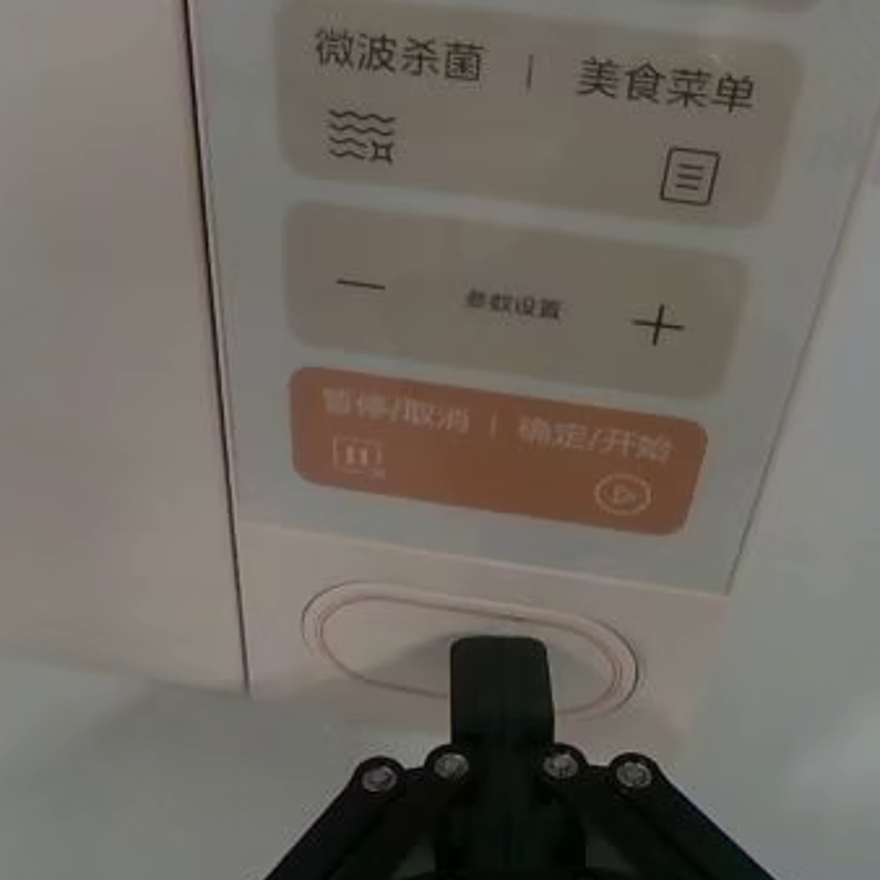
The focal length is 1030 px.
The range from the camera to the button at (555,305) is 13cm.
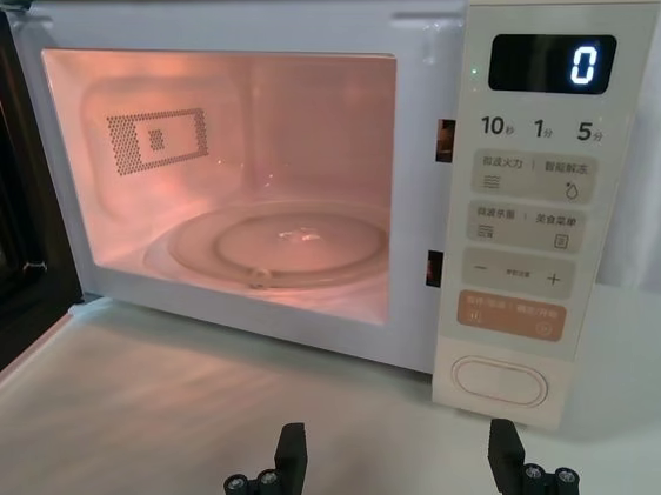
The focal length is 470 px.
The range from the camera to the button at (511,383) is 28cm.
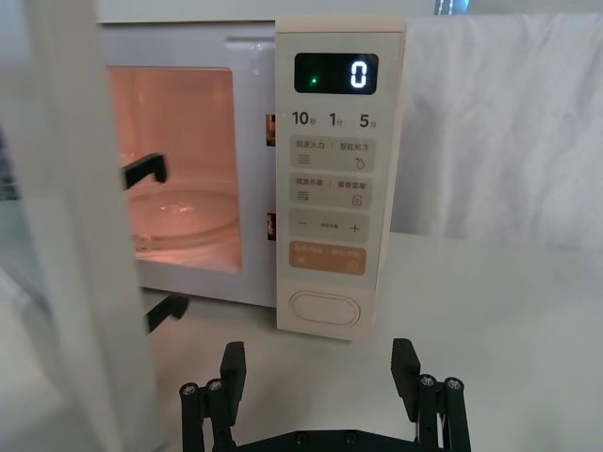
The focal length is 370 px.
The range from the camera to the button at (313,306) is 30cm.
